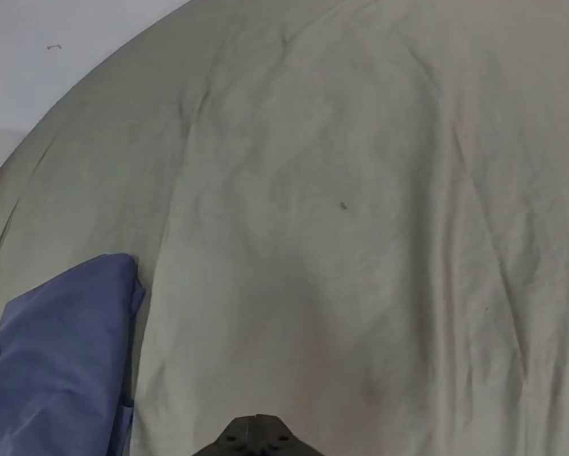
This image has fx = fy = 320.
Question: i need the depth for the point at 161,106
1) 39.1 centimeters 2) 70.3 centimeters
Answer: 1

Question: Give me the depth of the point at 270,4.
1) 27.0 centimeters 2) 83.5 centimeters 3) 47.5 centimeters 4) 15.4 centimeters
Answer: 3

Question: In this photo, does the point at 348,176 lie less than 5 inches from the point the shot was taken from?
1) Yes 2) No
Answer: 2

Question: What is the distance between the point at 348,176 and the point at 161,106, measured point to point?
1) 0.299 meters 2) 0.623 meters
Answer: 1

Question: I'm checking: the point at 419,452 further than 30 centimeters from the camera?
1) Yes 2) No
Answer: 2

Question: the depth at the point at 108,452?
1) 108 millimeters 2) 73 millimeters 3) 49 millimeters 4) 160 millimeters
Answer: 4

